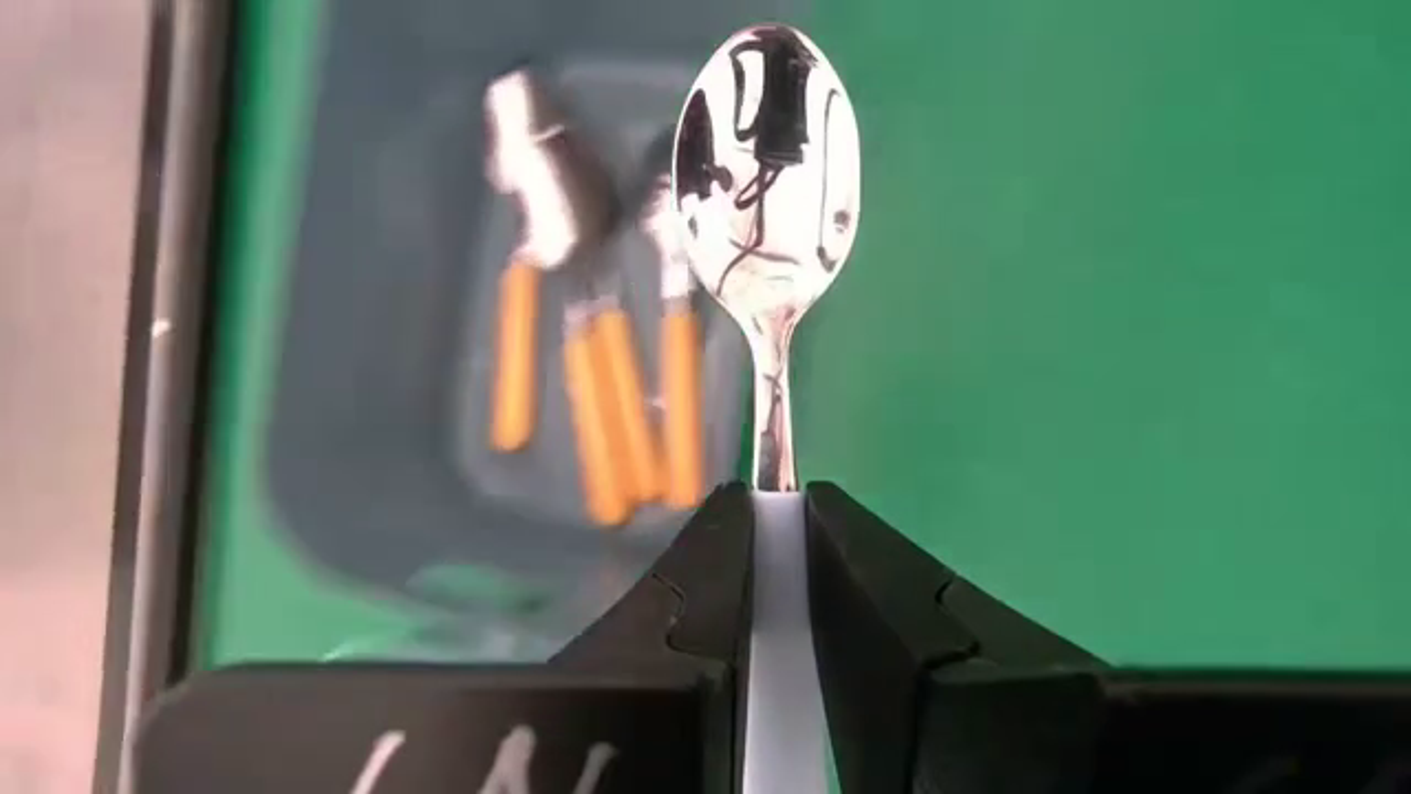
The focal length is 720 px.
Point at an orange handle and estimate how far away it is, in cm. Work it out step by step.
Pixel: (512, 400)
Opposite edges: (511, 451), (523, 262)
Apparent span = sqrt((523 - 511)^2 + (451 - 262)^2) = 189 px
Actual span: about 9.8 cm
Depth = focal length * actual span / apparent span = 720 * 9.8 / 189 = 37.3 cm
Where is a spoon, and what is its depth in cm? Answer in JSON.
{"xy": [766, 168], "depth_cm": 10.9}
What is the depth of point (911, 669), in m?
0.061
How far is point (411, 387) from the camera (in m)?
0.351
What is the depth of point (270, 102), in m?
0.412
